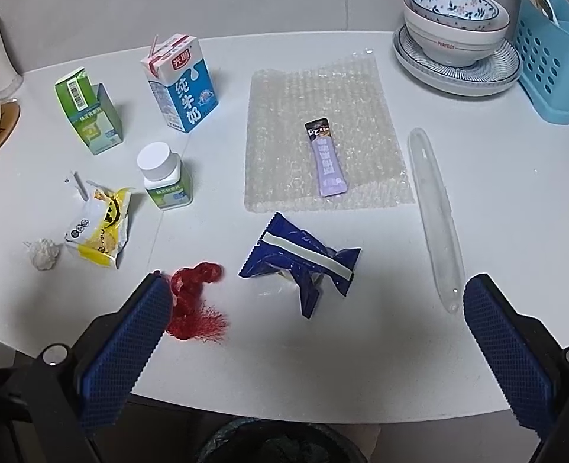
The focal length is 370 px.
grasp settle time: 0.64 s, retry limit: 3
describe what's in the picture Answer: A gripper's two dark pads reach over a white table scattered with crumpled wrappers, small cartons, a little bottle, bubble wrap and a clear tube-like item, with dishes and a blue basket at the back.
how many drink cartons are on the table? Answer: There are two drink cartons.
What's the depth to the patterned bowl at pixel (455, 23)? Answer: About 14.0 inches
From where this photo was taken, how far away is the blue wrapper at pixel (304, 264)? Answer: About 12.0 inches
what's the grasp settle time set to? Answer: The grasp settle time is 0.64 s.
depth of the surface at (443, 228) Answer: About 13.1 inches
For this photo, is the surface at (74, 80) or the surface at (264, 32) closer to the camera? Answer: The surface at (74, 80)
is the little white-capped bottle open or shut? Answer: shut, cap on
